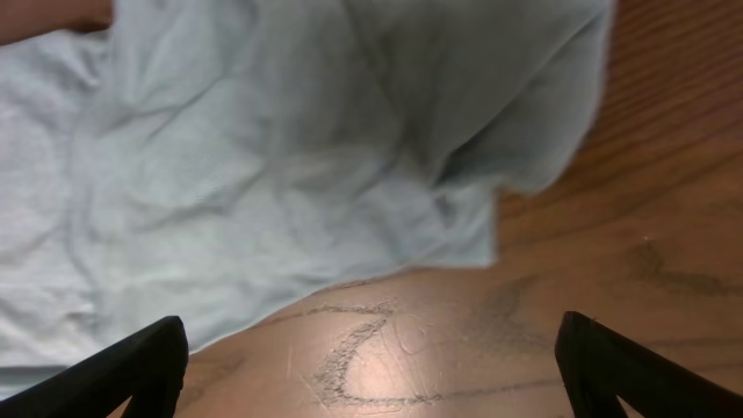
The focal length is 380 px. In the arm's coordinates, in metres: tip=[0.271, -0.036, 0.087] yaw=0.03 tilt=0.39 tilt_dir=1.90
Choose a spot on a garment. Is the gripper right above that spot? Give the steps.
Garment: at (303, 134)
Spot straight below the gripper: (392, 265)
Error right in the picture ≈ -0.045 m
Error up in the picture ≈ 0.066 m
Picture right, in the arm's axes = (cos(yaw), sin(yaw)) = (cos(0.03), sin(0.03)) = (1.000, 0.030)
Picture up, in the arm's axes = (-sin(yaw), cos(yaw)) = (-0.030, 1.000)
Move = error right · picture right + error up · picture up = -0.045 · (1.000, 0.030) + 0.066 · (-0.030, 1.000) = (-0.047, 0.065) m
Goal = tip + move = (0.271, -0.036) + (-0.047, 0.065) = (0.224, 0.029) m
Length of the move = √((-0.047)² + 0.065²) = 0.080 m
Lined up (within 0.02 m)? 0.080 ≥ 0.02, so no
